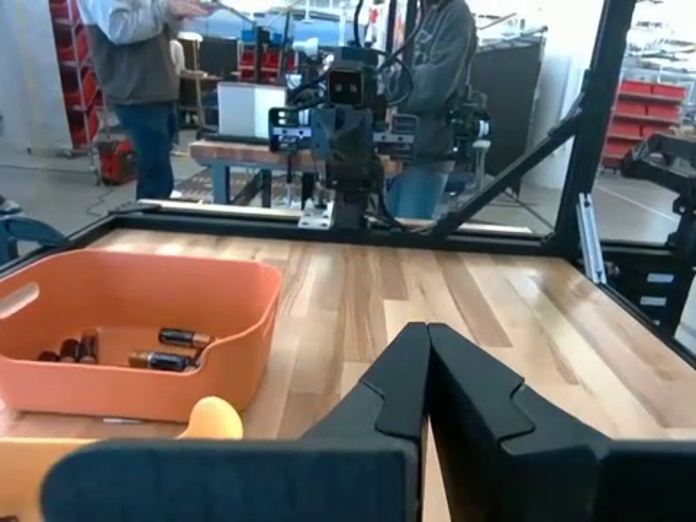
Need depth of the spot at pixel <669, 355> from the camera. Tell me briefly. 46.8 cm, roughly.
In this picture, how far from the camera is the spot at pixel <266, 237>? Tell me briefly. It's about 75.8 cm away.
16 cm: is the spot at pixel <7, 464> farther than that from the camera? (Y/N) Y
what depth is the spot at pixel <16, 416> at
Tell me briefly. Close to 34.9 cm.
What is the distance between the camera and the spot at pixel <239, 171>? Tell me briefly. Close to 227.5 cm.
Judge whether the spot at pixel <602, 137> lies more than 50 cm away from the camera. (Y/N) Y
